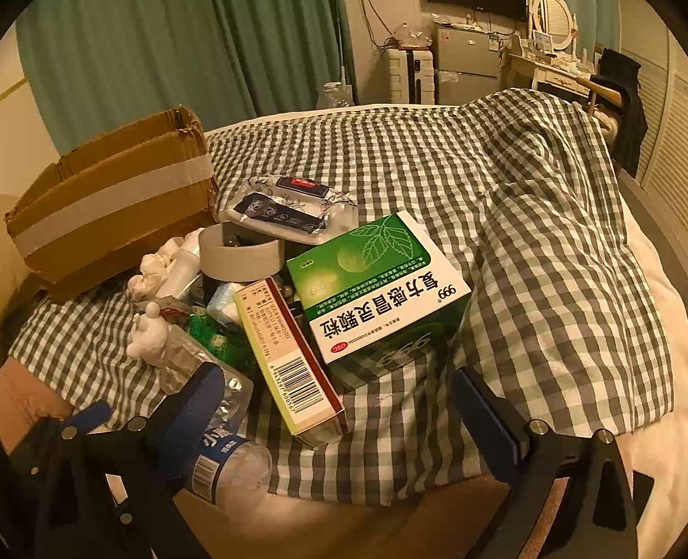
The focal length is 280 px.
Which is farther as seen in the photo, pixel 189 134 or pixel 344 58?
pixel 344 58

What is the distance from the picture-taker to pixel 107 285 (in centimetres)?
30.1

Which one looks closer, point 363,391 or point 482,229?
point 363,391

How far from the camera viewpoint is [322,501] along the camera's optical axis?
141 millimetres

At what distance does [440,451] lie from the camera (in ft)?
0.420

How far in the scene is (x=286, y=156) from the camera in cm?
40.7

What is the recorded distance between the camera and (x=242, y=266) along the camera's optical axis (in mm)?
209

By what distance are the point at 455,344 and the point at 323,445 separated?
4.59 inches

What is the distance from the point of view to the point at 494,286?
18.1 centimetres

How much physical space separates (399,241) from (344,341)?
0.070m

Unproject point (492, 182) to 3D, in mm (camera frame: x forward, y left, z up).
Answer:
(311, -193, 126)

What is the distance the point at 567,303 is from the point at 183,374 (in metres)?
0.281

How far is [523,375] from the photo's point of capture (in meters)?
0.120

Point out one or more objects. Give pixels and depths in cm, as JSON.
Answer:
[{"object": "tape roll", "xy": [239, 254], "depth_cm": 20.5}, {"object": "open cardboard box", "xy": [113, 209], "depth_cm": 21.3}, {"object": "plastic packet", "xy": [289, 204], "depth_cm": 24.7}, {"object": "green medicine box", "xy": [375, 290], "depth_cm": 15.3}]

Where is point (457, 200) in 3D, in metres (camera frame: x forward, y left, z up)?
(0.300, -0.134, 0.093)

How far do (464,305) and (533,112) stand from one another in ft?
1.102

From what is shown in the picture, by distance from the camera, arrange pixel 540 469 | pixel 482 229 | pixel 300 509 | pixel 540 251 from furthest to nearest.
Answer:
1. pixel 482 229
2. pixel 540 251
3. pixel 300 509
4. pixel 540 469

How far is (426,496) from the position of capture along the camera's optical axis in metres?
0.112
